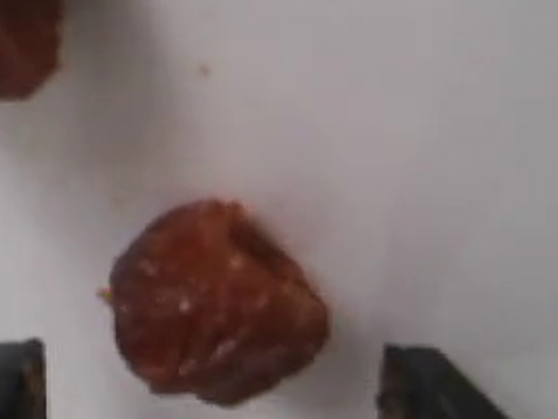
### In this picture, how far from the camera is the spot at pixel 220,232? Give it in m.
approx. 0.110 meters

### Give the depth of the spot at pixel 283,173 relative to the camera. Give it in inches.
approx. 4.5 inches

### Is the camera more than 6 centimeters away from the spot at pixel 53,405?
yes

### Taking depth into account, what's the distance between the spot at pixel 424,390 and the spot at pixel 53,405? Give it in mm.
approx. 59 millimeters

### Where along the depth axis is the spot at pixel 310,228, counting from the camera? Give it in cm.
approx. 12.0 centimeters

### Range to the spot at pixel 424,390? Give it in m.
approx. 0.106 meters

